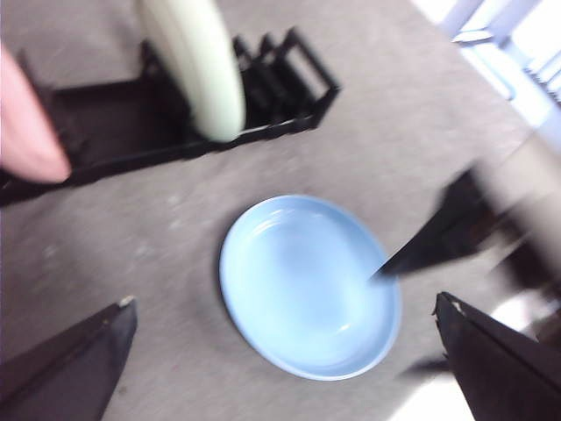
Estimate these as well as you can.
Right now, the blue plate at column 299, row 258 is 32 cm from the gripper tips.
